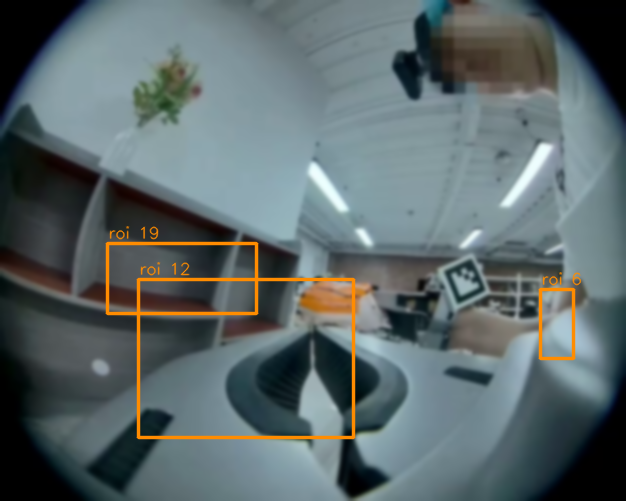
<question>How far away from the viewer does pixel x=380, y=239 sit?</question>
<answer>425.3 cm, roughly.</answer>
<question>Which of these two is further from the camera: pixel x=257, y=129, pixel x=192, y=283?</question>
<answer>Pixel x=257, y=129 is further away.</answer>
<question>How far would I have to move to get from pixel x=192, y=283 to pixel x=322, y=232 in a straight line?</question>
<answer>Roughly 426.1 cm.</answer>
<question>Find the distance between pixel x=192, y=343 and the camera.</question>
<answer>I'd estimate 31.6 cm.</answer>
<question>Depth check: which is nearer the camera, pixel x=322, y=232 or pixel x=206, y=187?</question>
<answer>It looks like pixel x=206, y=187 is nearer.</answer>
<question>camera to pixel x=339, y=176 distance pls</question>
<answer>I'd say 230.7 cm.</answer>
